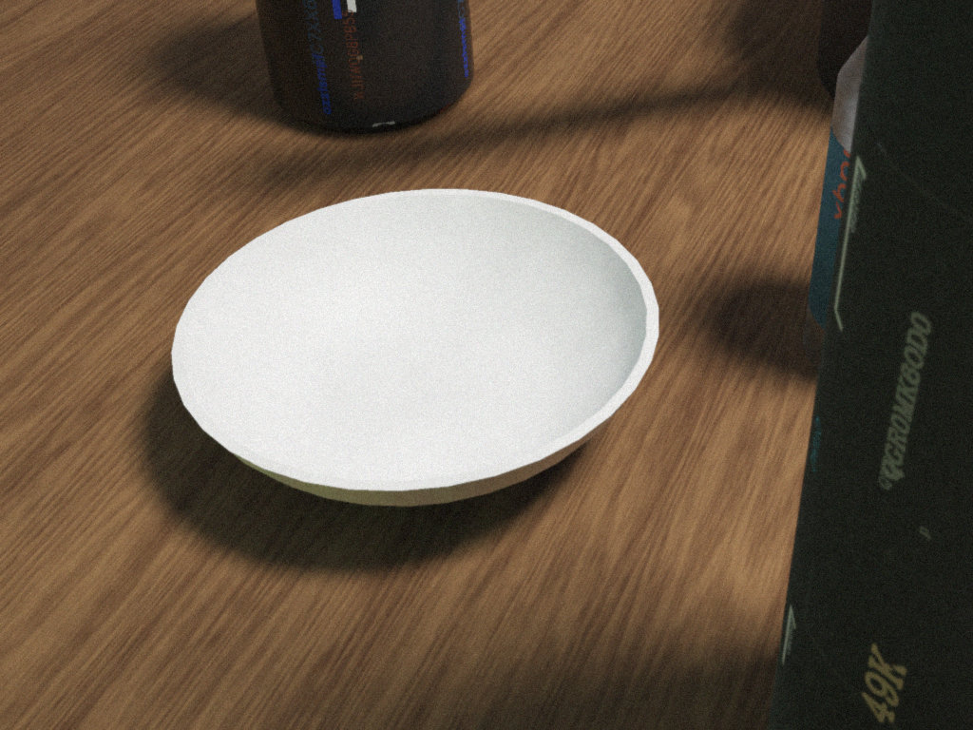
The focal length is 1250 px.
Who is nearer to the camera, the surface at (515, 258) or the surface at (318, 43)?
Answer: surface at (515, 258)
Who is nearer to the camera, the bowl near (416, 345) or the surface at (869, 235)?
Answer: surface at (869, 235)
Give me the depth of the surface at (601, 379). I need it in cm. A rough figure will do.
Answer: 33
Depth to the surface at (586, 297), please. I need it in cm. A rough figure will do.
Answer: 35
